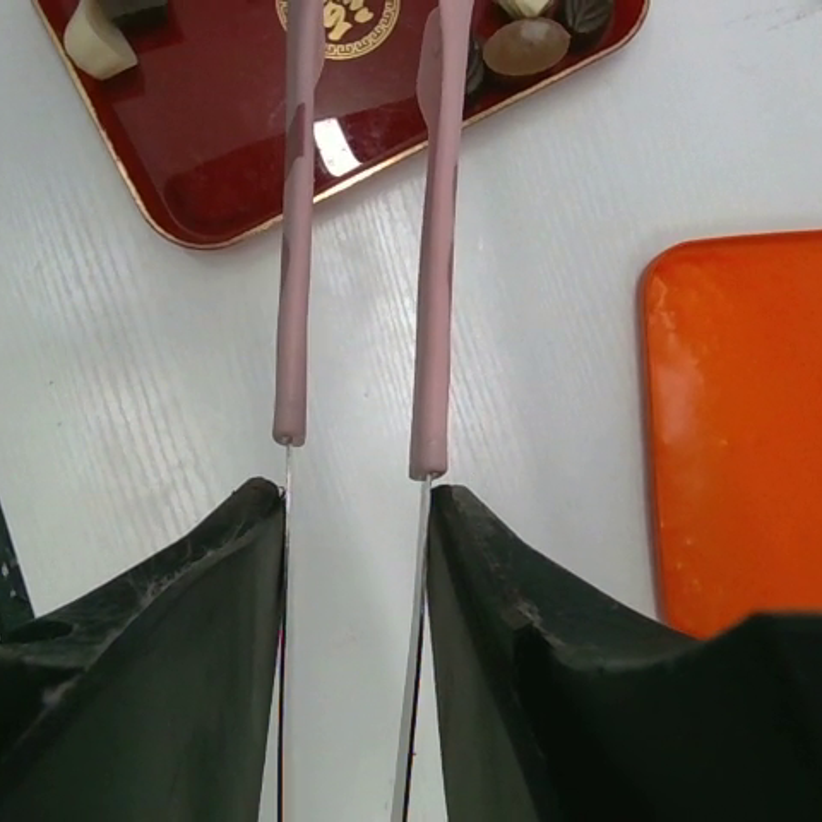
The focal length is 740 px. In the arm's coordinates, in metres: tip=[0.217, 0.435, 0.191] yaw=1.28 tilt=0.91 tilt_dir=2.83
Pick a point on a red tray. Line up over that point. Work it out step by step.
Red tray: pixel (189, 112)
Where the gripper would land: (347, 465)
Error right in the picture ≈ -0.072 m
Error up in the picture ≈ 0.154 m
Picture right, in the arm's axes = (cos(yaw), sin(yaw)) = (cos(1.28), sin(1.28)) = (0.287, 0.958)
Picture up, in the arm's axes = (-sin(yaw), cos(yaw)) = (-0.958, 0.287)
Move = error right × picture right + error up × picture up = -0.072 × (0.287, 0.958) + 0.154 × (-0.958, 0.287) = (-0.168, -0.025) m
New position = tip + move = (0.217, 0.435) + (-0.168, -0.025) = (0.049, 0.410) m
Length of the move = √((-0.168)² + (-0.025)²) = 0.170 m
Lined up to begin with (within 0.02 m)? 0.170 ≥ 0.02, so no
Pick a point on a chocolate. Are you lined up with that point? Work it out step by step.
Chocolate: pixel (526, 47)
Where the gripper would land: (347, 465)
Error right in the picture ≈ 0.074 m
Error up in the picture ≈ 0.179 m
Picture right, in the arm's axes = (cos(yaw), sin(yaw)) = (cos(1.28), sin(1.28)) = (0.287, 0.958)
Picture up, in the arm's axes = (-sin(yaw), cos(yaw)) = (-0.958, 0.287)
Move = error right × picture right + error up × picture up = 0.074 × (0.287, 0.958) + 0.179 × (-0.958, 0.287) = (-0.150, 0.122) m
New position = tip + move = (0.217, 0.435) + (-0.150, 0.122) = (0.067, 0.557) m
Length of the move = √((-0.150)² + 0.122²) = 0.193 m
Lined up (within 0.02 m)? 0.193 ≥ 0.02, so no
